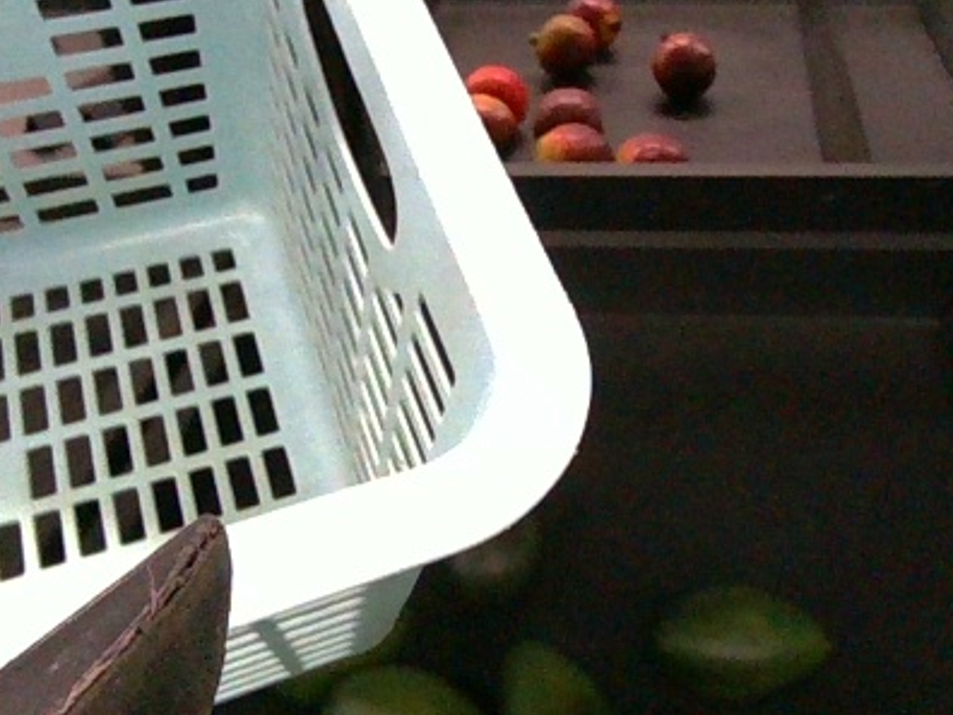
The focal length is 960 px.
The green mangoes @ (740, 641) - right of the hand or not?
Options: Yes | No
Yes

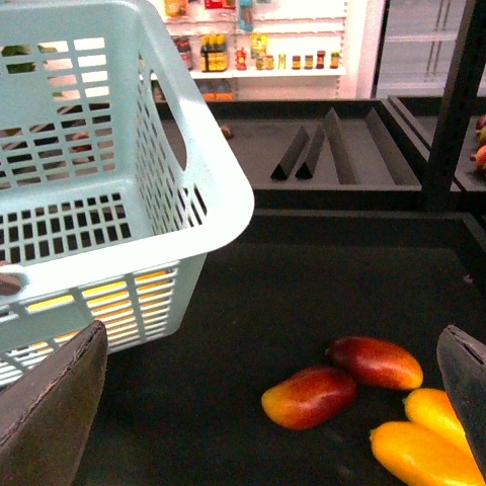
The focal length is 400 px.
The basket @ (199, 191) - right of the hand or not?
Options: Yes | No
No

